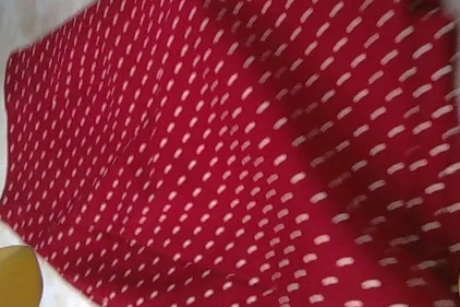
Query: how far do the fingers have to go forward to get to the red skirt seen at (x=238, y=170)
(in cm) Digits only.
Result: 12.9
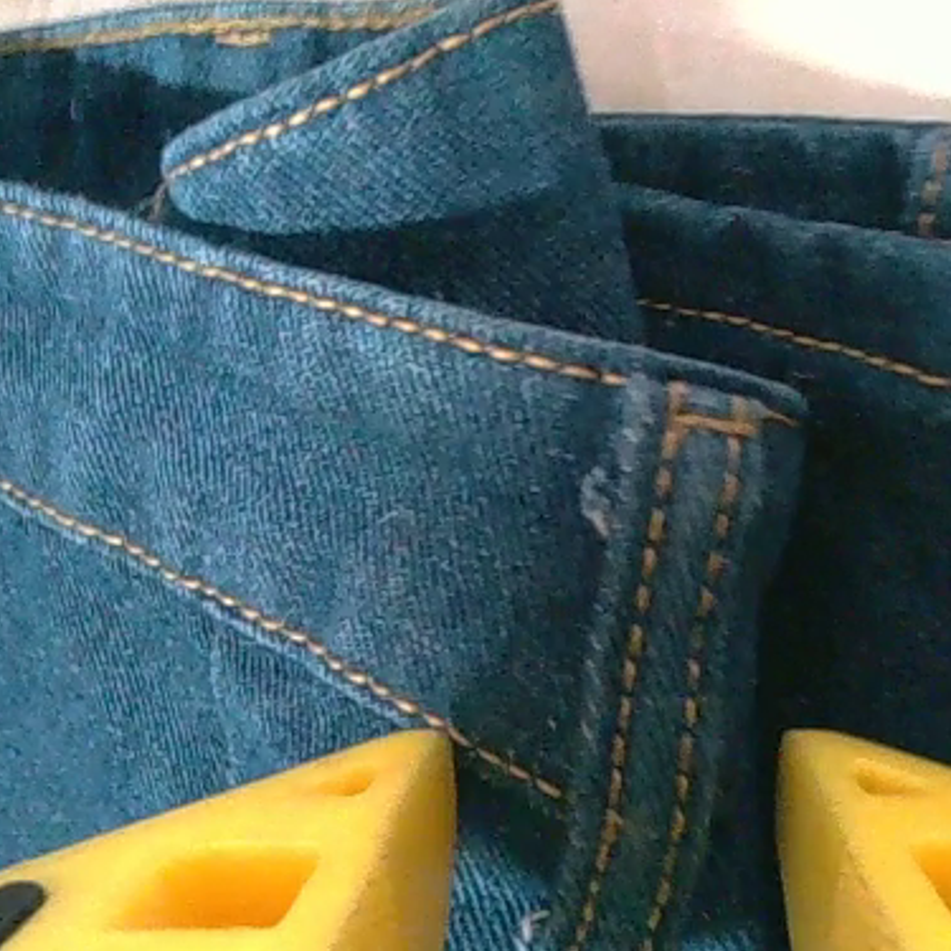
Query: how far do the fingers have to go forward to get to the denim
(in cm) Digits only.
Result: 1.5
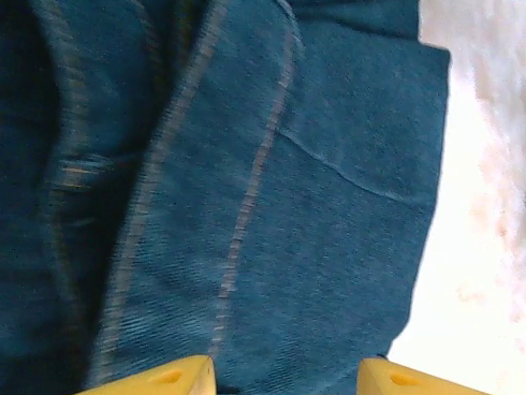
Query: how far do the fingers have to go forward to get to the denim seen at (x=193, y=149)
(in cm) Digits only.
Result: 6.0
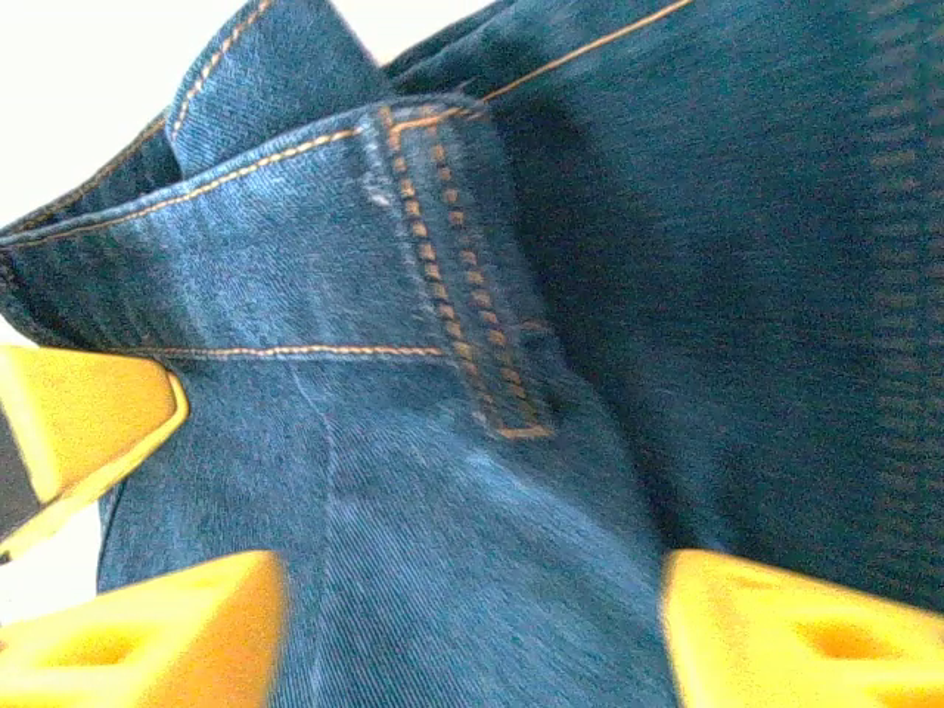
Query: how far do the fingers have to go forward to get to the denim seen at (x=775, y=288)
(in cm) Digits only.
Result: 2.0
